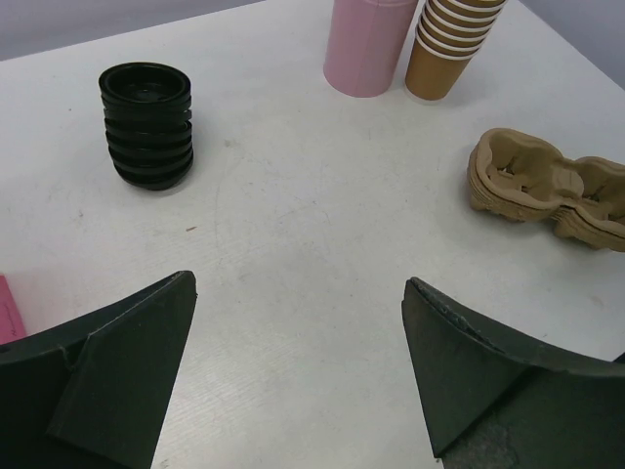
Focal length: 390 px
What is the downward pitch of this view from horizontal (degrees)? 62
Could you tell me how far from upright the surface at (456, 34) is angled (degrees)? 2
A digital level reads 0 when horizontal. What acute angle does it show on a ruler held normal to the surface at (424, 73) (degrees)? 2
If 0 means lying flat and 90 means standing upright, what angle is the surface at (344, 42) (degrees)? 90
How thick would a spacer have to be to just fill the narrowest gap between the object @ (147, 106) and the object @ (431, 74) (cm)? 30.0
